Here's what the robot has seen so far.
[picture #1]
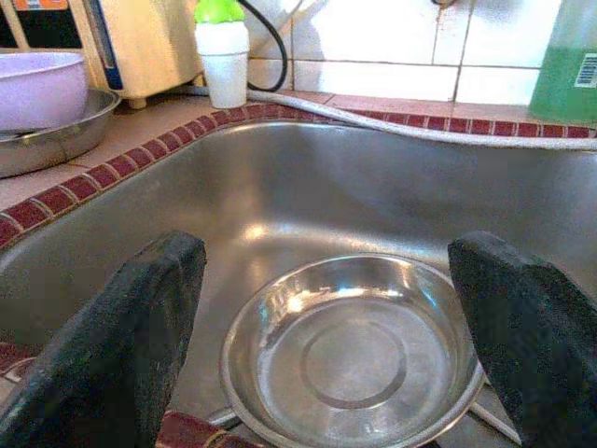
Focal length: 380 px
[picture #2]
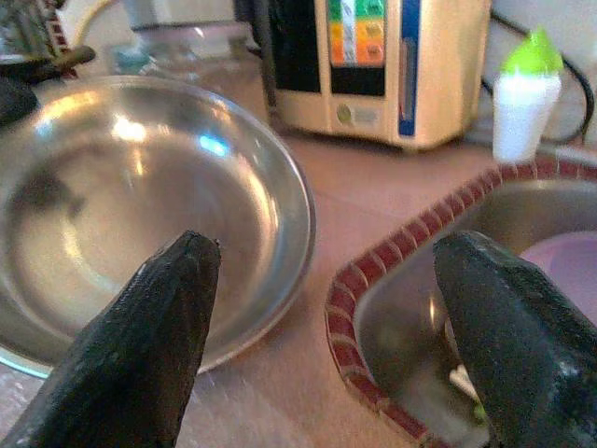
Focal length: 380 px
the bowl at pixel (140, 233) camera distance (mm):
206
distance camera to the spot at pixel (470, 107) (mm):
418
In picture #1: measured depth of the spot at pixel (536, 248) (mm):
353
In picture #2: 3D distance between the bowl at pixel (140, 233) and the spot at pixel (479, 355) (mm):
181
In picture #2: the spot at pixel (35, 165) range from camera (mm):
199
